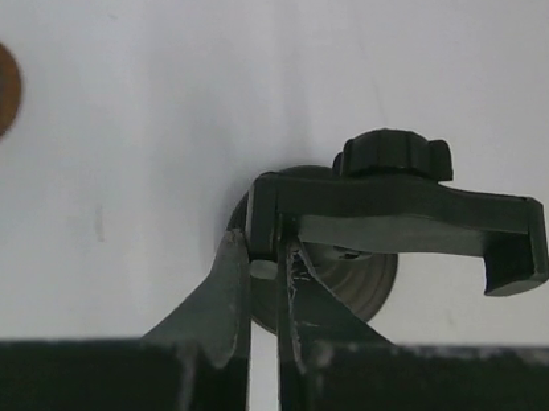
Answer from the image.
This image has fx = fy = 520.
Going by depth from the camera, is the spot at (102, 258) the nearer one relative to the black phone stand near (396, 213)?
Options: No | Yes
No
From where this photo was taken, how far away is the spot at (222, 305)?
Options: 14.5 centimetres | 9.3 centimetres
9.3 centimetres
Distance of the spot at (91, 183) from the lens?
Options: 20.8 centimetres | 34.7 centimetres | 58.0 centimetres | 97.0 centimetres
34.7 centimetres
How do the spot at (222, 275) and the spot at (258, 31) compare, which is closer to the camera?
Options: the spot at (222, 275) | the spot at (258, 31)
the spot at (222, 275)
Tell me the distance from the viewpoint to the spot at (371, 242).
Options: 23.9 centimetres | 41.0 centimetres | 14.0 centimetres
14.0 centimetres
